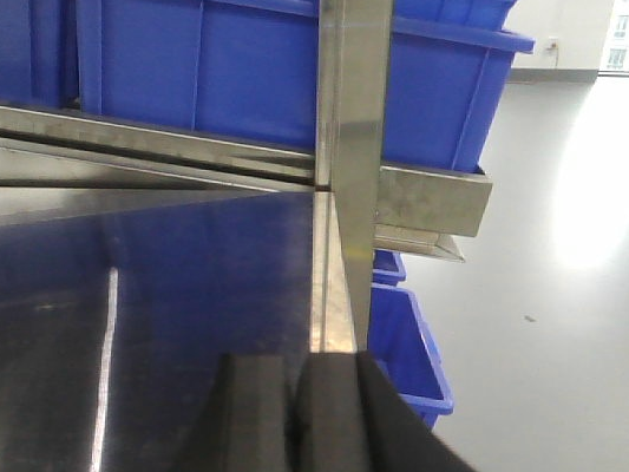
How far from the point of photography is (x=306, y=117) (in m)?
0.603

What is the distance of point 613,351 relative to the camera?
1.756m

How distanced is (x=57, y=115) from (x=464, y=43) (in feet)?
1.365

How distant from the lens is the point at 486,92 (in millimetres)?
602

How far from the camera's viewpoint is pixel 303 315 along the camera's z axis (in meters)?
0.402

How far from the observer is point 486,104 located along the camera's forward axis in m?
0.607

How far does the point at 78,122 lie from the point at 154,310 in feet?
0.951

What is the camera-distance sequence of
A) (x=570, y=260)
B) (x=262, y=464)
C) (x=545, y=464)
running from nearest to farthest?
1. (x=262, y=464)
2. (x=545, y=464)
3. (x=570, y=260)

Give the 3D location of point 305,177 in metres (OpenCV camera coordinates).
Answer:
(-0.010, -0.060, 0.602)

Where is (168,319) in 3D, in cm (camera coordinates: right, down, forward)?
(-9.9, 5.6, 39.4)

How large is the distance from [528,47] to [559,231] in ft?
6.846

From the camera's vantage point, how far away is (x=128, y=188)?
0.599m

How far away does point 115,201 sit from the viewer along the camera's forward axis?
1.877 ft

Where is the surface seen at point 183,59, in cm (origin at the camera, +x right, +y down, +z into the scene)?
(-13.3, -18.0, 59.4)

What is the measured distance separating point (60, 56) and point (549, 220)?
2.375m

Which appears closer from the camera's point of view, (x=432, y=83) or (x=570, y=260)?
(x=432, y=83)

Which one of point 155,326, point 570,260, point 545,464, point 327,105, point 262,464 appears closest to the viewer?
point 262,464

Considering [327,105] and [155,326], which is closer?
[155,326]

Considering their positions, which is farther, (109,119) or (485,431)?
(485,431)

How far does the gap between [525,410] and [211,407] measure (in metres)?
1.532

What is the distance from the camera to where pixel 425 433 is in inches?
3.60

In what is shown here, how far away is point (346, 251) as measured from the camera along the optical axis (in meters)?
0.607

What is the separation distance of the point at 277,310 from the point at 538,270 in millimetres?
1915
